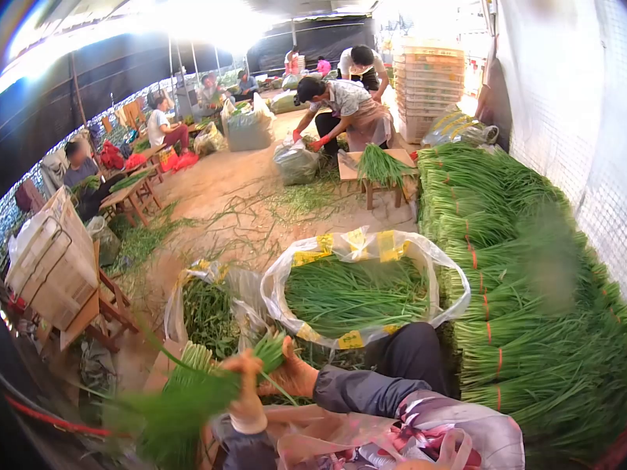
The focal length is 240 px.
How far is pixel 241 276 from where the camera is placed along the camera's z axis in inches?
43.58

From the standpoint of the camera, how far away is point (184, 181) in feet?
8.013

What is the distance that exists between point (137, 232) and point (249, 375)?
211.1 cm

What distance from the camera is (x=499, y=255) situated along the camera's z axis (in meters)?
0.711

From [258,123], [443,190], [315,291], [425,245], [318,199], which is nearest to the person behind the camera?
[425,245]

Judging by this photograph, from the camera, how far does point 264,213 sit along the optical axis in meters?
1.633

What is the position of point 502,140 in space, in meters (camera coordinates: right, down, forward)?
(1.493, -0.765, 1.375)

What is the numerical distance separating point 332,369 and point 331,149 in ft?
5.783

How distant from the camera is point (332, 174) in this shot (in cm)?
184.4

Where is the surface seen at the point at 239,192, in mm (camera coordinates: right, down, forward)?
(-619, -353, 1917)

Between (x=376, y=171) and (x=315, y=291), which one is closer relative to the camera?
(x=315, y=291)

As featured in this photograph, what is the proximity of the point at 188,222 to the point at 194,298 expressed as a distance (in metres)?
0.983

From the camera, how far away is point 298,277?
0.842 m

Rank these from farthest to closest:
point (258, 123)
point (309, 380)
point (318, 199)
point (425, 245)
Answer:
point (258, 123) → point (318, 199) → point (425, 245) → point (309, 380)

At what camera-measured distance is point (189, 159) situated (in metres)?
2.720

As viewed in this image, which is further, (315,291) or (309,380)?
(315,291)

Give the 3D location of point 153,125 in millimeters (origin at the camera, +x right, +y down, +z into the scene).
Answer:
(-2136, -1407, 2407)

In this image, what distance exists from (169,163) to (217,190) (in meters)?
1.401

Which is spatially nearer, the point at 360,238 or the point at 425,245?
the point at 425,245

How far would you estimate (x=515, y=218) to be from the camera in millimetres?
849

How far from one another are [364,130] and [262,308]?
1.456 m

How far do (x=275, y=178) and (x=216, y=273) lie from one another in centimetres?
119.8

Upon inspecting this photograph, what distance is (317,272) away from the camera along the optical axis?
2.725 ft
